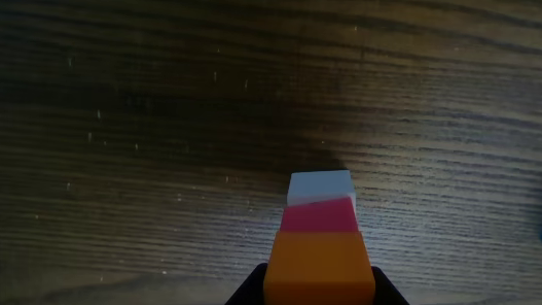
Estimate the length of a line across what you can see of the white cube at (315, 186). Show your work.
Real size: about 2.6 cm
Endpoints: (290, 185), (354, 190)
Size in pixels = sqrt((354 - 290)^2 + (190 - 185)^2) = 64 px
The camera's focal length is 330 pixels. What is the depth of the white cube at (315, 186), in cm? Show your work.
Depth = focal length * real size / size in pixels = 330 * 2.6 / 64 = 13.4 cm
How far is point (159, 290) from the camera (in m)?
0.169
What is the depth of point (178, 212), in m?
0.156
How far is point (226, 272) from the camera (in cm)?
16.6
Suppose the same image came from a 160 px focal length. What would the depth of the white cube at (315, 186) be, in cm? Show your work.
Depth = focal length * real size / size in pixels = 160 * 2.6 / 64 = 6.5 cm
